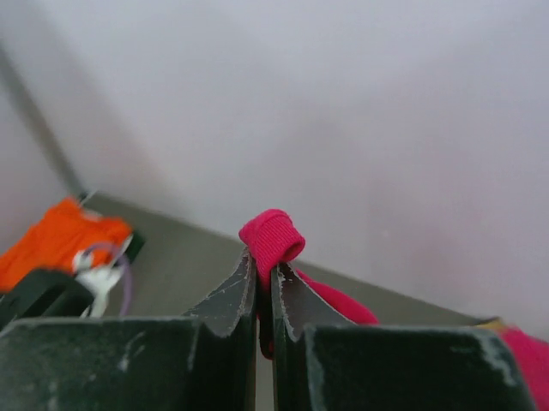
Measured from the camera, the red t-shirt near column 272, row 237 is 11.8cm away.
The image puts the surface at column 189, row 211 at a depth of 77.7cm.
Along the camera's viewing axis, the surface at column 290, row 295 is 9.0cm out.
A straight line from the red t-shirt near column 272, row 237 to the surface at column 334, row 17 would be 36.8cm long.
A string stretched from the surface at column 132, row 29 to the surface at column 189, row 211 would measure 39.2cm.
